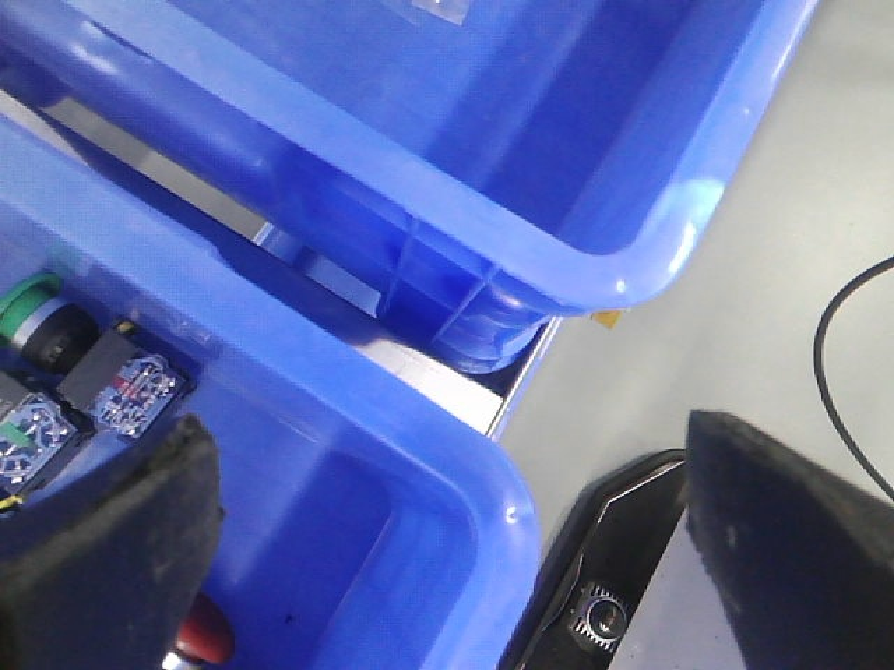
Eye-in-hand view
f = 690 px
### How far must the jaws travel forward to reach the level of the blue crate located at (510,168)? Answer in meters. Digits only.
0.269

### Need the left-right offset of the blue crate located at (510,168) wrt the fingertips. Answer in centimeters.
3.7 right

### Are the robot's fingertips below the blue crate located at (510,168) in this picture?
yes

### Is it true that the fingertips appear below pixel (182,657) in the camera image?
no

